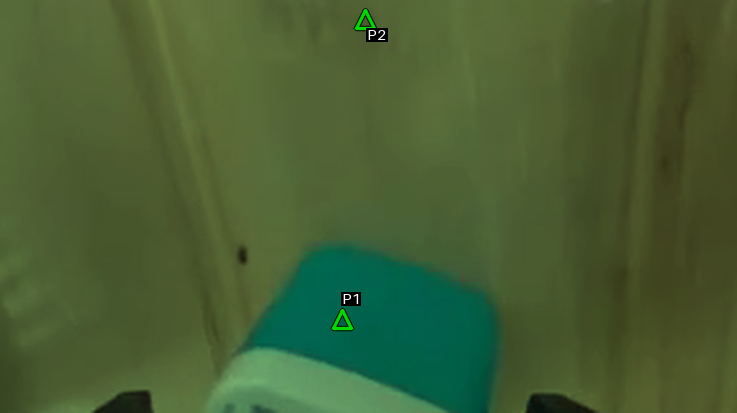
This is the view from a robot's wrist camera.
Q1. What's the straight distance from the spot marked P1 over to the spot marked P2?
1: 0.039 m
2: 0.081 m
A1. 1

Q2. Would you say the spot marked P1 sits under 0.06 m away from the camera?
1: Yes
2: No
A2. 2

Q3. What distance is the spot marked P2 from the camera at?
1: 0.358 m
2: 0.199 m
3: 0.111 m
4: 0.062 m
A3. 3

